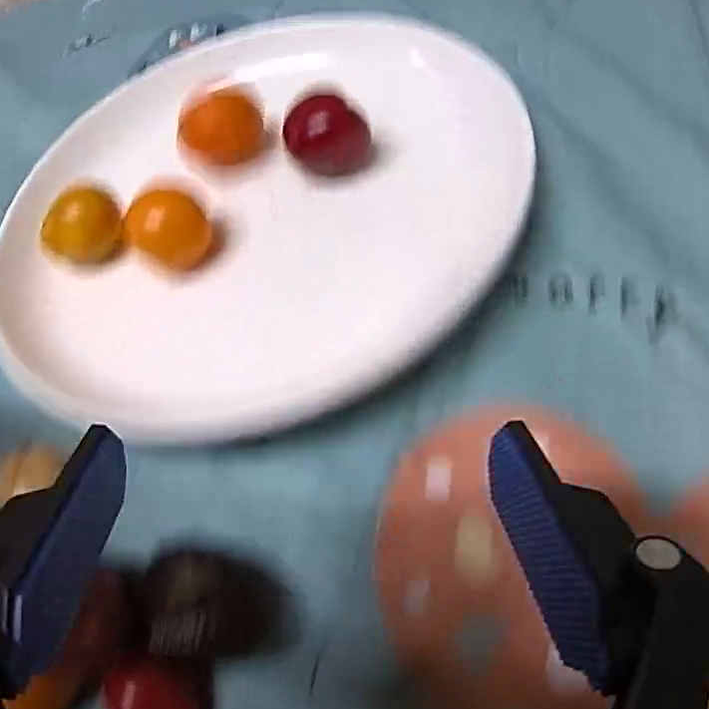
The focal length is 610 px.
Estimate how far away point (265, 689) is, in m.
0.15
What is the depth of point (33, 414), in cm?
24.5
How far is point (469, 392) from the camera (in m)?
0.20
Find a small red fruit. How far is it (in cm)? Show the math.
Pixel: (327, 138)
Opposite edges: (295, 104), (358, 167)
Size in pixels = √((358 − 295)² + (167 − 104)²) = 89 px
Real size ≈ 4.0 cm
Distance = focal length × real size / size in pixels = 610 × 4.0 / 89 = 27.4 cm
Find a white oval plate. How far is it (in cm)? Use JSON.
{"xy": [332, 282], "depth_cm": 24.4}
